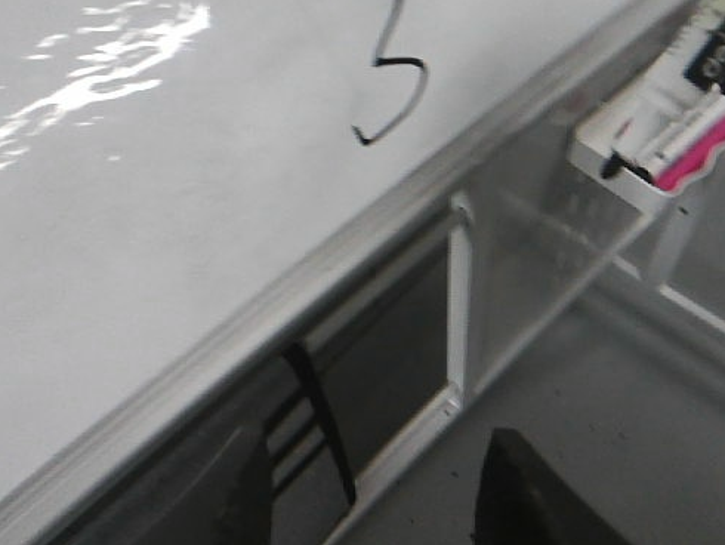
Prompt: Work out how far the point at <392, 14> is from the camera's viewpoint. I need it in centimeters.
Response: 30.5

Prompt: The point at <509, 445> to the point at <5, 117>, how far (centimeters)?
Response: 20.3

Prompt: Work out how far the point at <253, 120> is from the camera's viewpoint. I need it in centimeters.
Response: 28.0

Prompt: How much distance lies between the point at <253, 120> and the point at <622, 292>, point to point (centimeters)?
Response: 104.6

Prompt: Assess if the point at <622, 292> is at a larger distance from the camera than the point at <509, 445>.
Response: yes

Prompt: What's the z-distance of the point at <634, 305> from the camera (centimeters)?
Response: 120.6

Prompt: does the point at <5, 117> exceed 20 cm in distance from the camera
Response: yes

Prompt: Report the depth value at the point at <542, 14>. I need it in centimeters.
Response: 34.6

